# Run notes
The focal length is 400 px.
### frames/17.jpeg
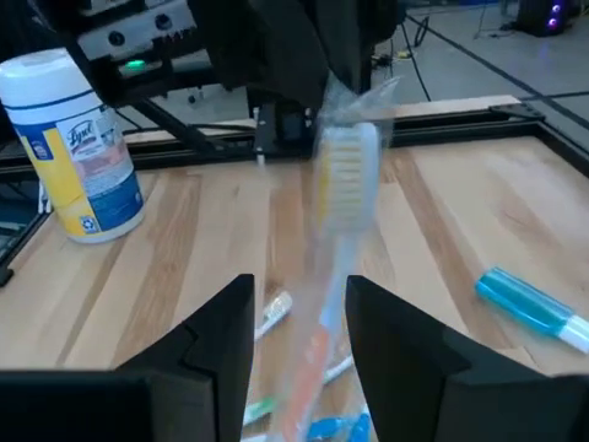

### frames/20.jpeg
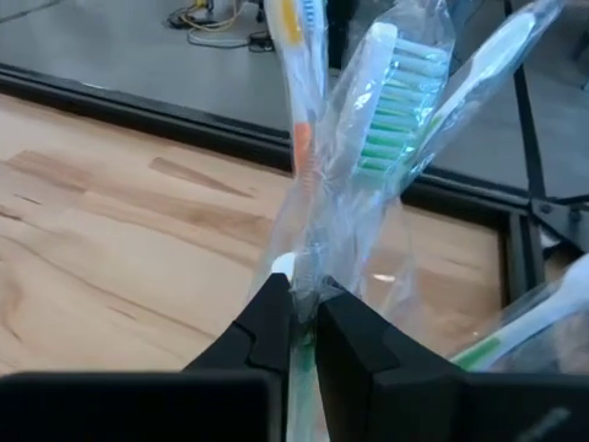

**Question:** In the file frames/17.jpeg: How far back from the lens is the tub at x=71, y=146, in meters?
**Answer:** 0.409 metres.

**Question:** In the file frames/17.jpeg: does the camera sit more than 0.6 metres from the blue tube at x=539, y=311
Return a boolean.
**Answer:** False

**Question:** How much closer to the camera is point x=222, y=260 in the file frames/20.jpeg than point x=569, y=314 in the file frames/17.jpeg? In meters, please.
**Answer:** 0.051 metres.

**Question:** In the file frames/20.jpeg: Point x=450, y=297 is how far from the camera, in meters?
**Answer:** 0.277 metres.

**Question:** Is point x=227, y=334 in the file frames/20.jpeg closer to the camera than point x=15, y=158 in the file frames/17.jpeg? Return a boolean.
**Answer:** True

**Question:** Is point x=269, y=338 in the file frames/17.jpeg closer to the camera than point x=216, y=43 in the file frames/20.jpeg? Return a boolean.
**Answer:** True

